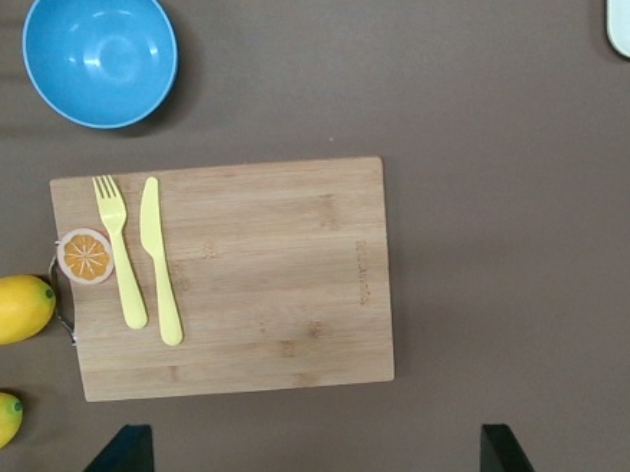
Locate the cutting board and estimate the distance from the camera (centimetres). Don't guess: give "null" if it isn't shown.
(236, 280), 57 centimetres
